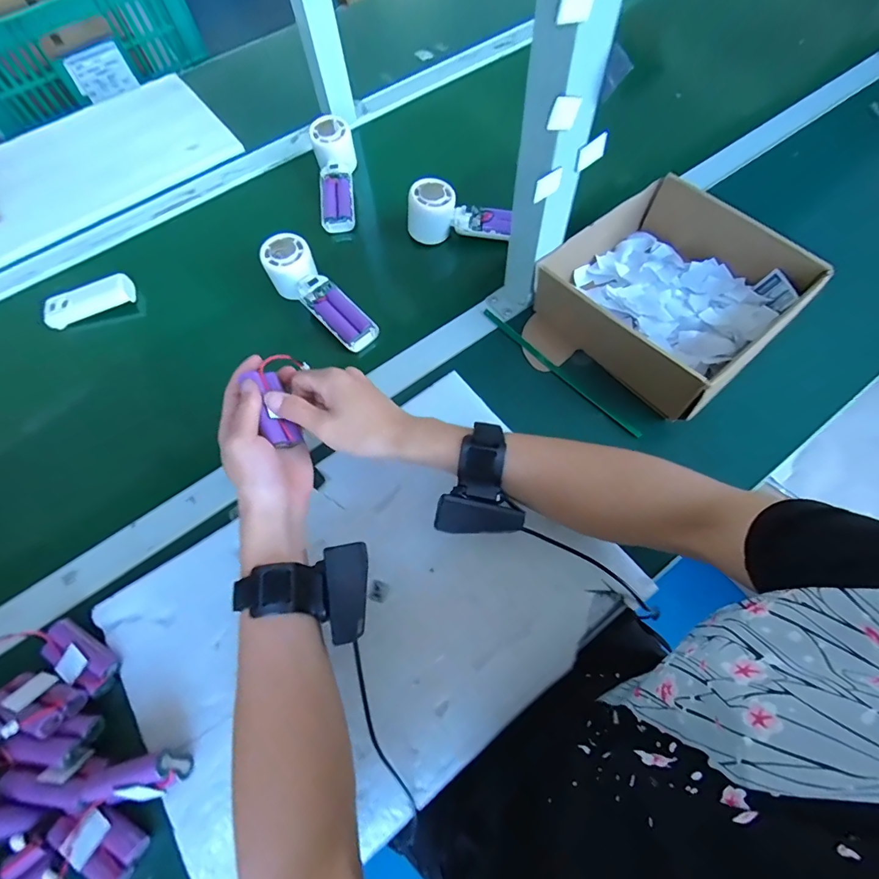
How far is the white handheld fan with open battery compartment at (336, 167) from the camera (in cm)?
60.4
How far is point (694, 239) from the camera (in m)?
0.426
